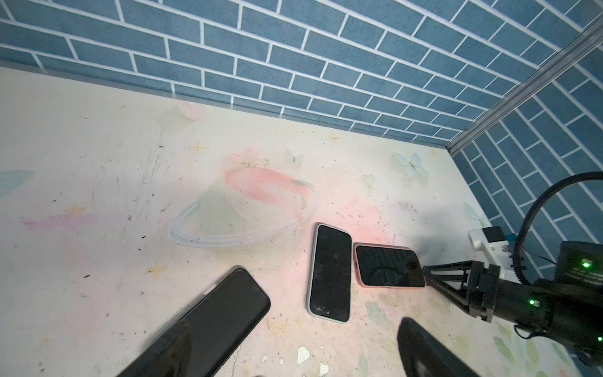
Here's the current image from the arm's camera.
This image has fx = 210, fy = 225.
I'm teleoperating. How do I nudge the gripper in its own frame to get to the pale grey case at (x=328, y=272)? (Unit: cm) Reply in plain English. Measured from the fingertips in the gripper's frame, the pale grey case at (x=328, y=272) lies 6.3 centimeters to the right, 16.7 centimeters down and 21.0 centimeters forward.
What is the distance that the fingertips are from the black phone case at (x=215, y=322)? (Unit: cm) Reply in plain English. 22.9 centimeters in a straight line.
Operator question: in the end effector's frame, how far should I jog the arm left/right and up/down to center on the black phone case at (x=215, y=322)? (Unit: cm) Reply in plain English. The sideways and vertical offset from the gripper's axis to the black phone case at (x=215, y=322) is 9.9 centimeters to the left and 16.4 centimeters down.
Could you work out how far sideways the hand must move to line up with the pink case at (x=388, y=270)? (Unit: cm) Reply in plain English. About 18.4 centimeters to the right.
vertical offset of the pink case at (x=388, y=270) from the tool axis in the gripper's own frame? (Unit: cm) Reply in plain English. The gripper's vertical error to the pink case at (x=388, y=270), expressed in its own frame, is 19.5 centimeters down.
